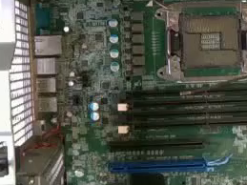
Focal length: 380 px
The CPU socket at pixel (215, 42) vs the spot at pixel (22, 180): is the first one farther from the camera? yes
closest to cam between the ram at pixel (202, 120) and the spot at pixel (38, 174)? the spot at pixel (38, 174)
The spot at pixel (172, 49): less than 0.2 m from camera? no
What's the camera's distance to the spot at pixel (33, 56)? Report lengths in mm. roughly 325 mm
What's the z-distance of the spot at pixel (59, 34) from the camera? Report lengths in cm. roughly 34.6 cm
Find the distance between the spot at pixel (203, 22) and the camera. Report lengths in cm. roughly 35.3 cm
